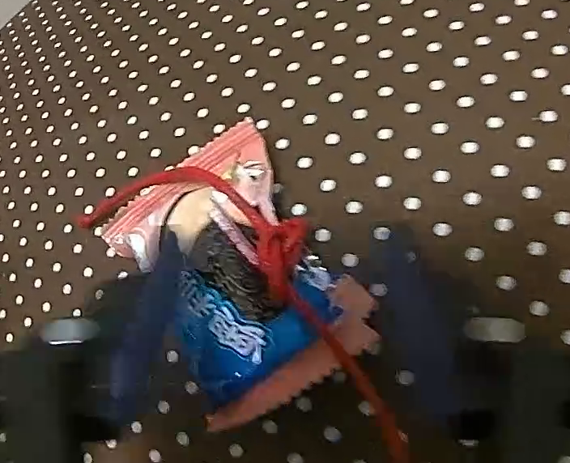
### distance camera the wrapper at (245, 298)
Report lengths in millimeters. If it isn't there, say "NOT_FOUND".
128

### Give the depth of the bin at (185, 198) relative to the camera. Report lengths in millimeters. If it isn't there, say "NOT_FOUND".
NOT_FOUND

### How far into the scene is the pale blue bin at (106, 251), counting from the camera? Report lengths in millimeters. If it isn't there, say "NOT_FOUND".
NOT_FOUND

